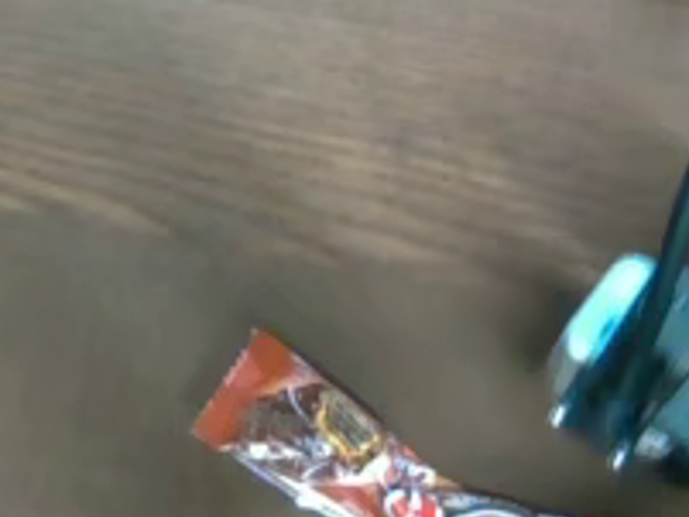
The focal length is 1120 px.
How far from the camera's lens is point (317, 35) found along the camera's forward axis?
1.813 feet

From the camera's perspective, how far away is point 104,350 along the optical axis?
0.451 meters

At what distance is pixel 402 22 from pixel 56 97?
6.97 inches

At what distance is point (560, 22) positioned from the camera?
581mm

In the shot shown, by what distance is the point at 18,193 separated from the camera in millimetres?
481

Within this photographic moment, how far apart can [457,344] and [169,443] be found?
12.9cm

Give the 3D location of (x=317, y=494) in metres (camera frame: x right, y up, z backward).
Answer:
(-0.012, -0.088, -0.421)

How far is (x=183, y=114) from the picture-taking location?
517 millimetres

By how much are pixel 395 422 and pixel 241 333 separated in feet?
0.238

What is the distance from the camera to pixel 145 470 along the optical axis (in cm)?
42.9

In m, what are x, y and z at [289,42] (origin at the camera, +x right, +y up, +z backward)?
(-0.029, 0.106, -0.549)

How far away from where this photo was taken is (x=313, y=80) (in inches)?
21.20

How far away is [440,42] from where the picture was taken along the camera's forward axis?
0.563m

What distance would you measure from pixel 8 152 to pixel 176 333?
118mm

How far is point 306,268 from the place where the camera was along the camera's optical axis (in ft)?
1.596

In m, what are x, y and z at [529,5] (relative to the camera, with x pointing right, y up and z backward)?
(0.091, 0.129, -0.584)
